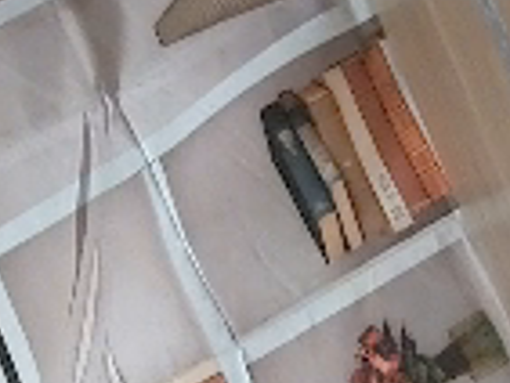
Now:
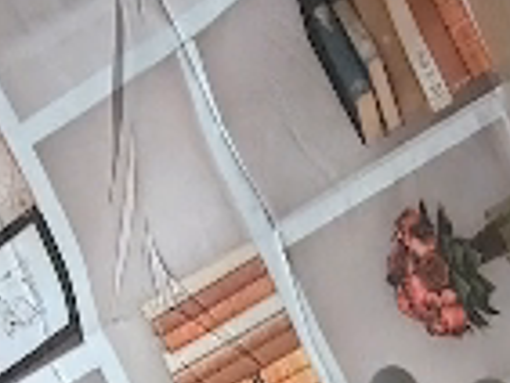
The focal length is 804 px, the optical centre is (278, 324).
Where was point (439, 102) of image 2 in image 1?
[400, 224]
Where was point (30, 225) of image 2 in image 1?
out of view
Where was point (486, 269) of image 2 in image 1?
out of view
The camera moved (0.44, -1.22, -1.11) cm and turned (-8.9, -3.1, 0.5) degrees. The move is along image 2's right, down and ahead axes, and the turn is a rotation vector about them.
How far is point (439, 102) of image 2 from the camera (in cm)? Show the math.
Match in image 1: (400, 224)
Lens distortion: small, but non-square pixels can throw off triangulation
Depth by eye ≈ 58.9 cm
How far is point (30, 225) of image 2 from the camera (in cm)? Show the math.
Match in image 1: out of view, so can't triangulate
Depth by eye ≈ 66.2 cm
